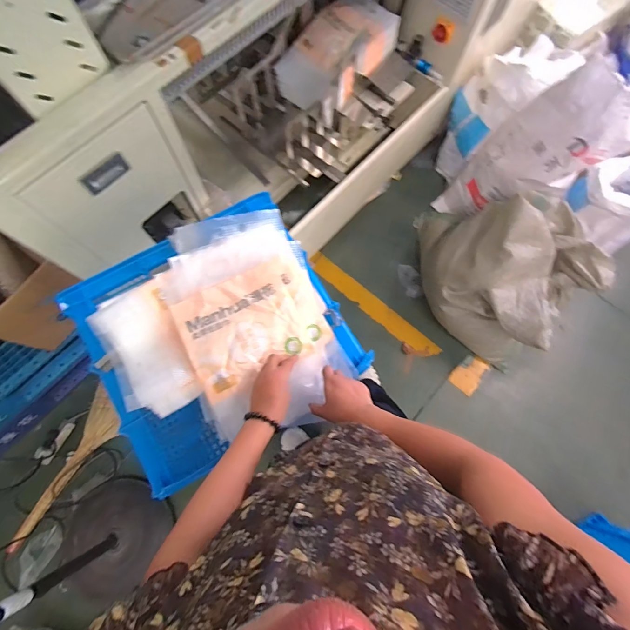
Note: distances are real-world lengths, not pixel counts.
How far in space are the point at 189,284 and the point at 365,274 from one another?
101.2 cm

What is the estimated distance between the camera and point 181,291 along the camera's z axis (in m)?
0.723

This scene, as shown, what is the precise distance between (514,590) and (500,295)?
1196 mm

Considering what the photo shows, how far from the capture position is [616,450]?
5.050ft

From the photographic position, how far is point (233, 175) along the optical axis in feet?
4.999

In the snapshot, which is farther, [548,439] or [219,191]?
[548,439]

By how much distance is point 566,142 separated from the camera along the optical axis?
117.3 centimetres

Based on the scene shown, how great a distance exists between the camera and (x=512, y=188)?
136.8cm

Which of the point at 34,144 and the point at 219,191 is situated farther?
the point at 219,191

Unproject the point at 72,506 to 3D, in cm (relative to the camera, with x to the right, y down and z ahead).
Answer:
(-90.1, 71.0, 128.1)

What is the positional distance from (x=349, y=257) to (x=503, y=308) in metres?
0.669

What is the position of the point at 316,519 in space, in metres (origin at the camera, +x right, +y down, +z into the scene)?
(0.001, 0.173, 0.291)

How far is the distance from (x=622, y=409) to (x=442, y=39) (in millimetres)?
1746

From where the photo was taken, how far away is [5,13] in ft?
1.963

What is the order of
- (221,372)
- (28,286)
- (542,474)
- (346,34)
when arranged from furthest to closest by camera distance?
(542,474), (346,34), (28,286), (221,372)

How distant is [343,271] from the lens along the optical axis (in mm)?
1591

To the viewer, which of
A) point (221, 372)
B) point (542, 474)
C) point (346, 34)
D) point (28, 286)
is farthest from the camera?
point (542, 474)

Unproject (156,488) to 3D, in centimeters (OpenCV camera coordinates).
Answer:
(-30.9, 33.8, 67.1)

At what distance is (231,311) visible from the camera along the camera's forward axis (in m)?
0.712

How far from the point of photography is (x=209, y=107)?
142.4cm

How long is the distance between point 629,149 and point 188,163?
4.841ft
